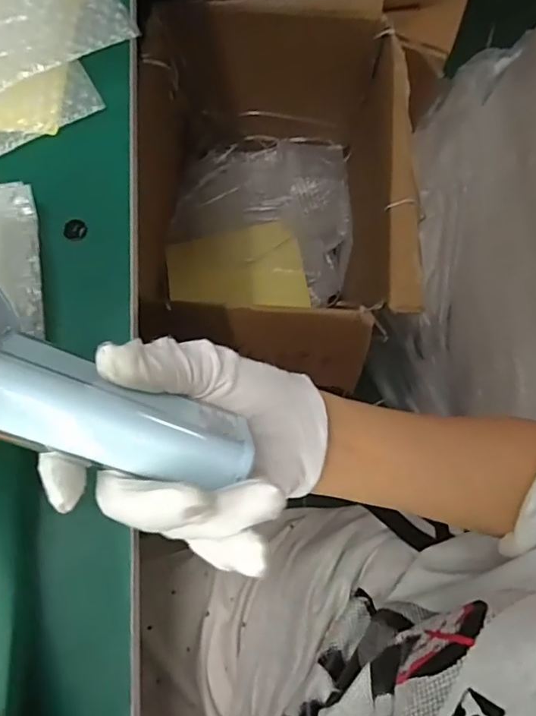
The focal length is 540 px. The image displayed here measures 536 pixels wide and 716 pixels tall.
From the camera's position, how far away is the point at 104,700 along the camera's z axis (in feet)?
0.930

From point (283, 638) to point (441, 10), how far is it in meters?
0.973

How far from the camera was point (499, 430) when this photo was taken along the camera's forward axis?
310 mm

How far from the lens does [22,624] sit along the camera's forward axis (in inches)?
11.52

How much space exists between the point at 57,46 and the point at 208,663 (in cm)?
46.3

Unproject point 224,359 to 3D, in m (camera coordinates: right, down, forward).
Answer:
(-0.018, 0.001, 0.231)

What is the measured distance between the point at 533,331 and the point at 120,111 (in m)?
0.603

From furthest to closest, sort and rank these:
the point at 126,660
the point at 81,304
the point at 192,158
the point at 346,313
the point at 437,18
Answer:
the point at 192,158 > the point at 437,18 > the point at 346,313 > the point at 81,304 > the point at 126,660

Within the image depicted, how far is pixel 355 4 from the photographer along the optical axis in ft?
2.633

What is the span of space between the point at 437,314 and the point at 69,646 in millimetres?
795

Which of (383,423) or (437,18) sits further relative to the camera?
(437,18)

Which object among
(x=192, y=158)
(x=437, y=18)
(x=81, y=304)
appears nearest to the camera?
(x=81, y=304)

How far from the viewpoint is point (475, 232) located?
0.891m

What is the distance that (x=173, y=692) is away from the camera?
427 millimetres

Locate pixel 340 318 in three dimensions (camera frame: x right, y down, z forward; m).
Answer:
(0.092, -0.051, 0.697)

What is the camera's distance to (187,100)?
3.026 feet

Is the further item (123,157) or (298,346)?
(298,346)

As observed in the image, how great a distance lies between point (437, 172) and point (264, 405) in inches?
32.91

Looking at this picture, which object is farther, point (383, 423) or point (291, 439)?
point (383, 423)

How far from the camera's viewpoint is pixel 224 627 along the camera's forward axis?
43.5 centimetres

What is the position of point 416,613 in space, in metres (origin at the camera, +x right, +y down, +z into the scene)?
(0.095, 0.163, 0.354)

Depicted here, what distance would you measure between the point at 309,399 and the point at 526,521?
13.2cm

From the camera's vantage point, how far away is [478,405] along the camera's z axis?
32.04 inches
